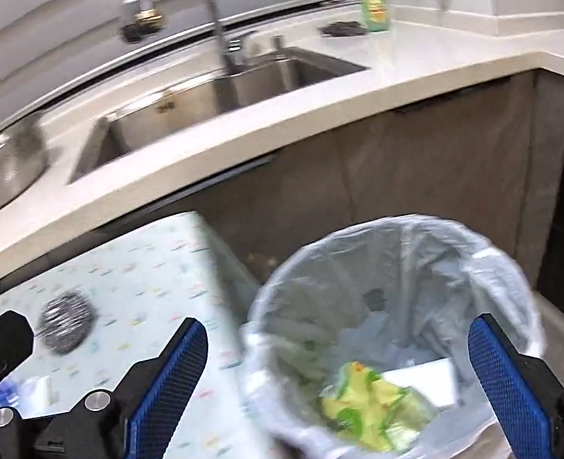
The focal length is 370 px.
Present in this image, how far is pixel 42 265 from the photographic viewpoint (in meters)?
0.512

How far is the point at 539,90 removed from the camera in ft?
2.163

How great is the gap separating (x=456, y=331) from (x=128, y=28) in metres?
0.784

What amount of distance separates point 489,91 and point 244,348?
25.94 inches

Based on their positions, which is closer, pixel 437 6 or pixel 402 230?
pixel 402 230

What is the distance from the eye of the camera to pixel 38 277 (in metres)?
0.500

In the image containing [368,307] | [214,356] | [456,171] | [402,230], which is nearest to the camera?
[214,356]

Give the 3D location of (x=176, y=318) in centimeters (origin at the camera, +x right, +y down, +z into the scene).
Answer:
(-10.7, 8.7, 35.9)

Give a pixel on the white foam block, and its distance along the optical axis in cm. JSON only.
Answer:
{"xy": [428, 377], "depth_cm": 44.7}

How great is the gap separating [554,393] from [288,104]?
0.554 metres

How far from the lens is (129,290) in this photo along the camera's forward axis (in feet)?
1.356

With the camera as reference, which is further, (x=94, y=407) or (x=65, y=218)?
(x=65, y=218)

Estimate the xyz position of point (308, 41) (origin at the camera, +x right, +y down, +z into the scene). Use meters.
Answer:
(0.060, -0.532, 0.977)

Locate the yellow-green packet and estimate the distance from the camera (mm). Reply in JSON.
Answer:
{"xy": [373, 408], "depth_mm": 377}

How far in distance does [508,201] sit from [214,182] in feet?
2.404

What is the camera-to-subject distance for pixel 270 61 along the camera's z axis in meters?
0.921

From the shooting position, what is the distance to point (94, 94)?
0.912m

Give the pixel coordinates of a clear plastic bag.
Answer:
(397, 253)

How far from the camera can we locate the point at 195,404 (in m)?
0.275

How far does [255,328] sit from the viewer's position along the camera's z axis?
319mm
